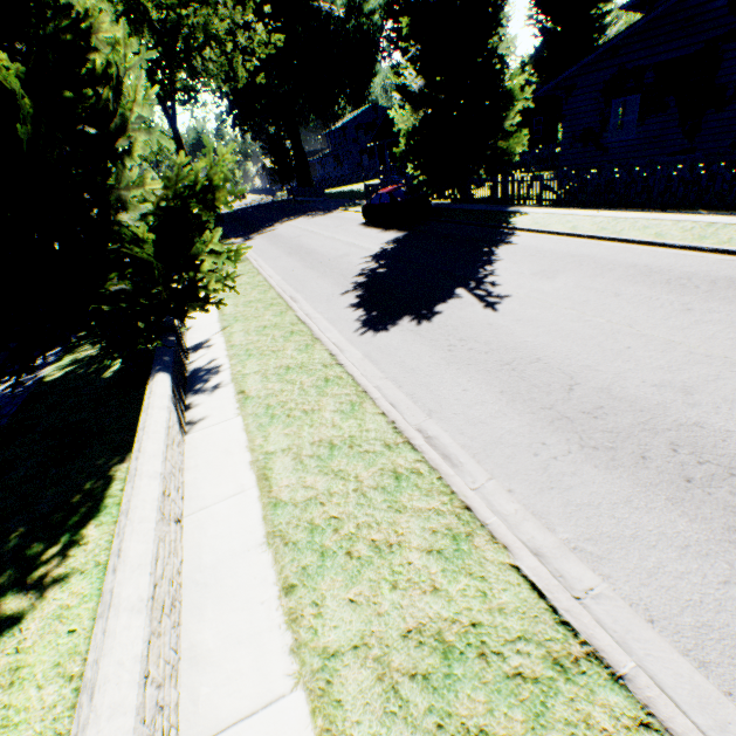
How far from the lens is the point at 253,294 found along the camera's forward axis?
12.4m

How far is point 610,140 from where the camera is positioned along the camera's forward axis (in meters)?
17.0

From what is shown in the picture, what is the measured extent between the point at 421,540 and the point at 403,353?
4.04 metres

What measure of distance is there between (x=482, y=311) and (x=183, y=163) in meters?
6.79

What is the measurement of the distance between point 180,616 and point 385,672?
74.5 inches

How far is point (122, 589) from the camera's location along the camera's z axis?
2.81 m

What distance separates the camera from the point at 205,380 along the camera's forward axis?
24.2 ft

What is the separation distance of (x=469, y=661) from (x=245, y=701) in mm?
1649

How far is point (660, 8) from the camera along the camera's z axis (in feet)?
45.4

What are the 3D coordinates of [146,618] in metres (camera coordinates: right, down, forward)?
(-1.60, 1.81, 2.68)

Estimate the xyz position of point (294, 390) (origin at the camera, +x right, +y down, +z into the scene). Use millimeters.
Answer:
(-1273, 379, 6432)

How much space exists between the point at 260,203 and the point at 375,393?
62.7 metres

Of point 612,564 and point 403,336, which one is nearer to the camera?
point 612,564

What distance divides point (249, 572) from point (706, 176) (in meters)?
15.5

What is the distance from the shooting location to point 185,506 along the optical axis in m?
4.50

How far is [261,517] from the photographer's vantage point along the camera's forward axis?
163 inches

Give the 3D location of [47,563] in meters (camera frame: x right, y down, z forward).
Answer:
(-3.67, 2.23, 4.24)

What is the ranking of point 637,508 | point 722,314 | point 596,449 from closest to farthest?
1. point 637,508
2. point 596,449
3. point 722,314

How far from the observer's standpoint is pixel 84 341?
37.9 feet

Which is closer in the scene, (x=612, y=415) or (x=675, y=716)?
(x=675, y=716)

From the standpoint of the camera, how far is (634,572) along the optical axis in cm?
308

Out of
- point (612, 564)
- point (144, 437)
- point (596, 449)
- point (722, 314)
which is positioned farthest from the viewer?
point (722, 314)
